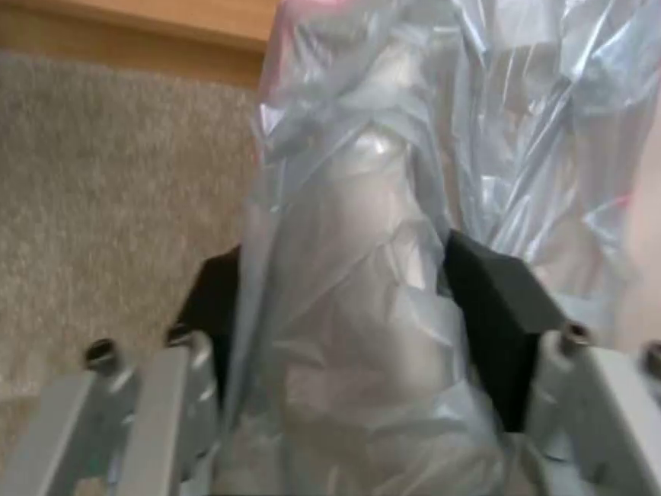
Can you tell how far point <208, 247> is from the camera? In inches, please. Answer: 14.7
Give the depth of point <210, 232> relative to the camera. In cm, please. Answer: 37.8
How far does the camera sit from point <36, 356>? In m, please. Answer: 0.301
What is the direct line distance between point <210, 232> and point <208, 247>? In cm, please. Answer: 1.2
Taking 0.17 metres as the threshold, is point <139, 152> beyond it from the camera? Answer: Yes.
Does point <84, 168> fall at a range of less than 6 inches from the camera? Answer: No.
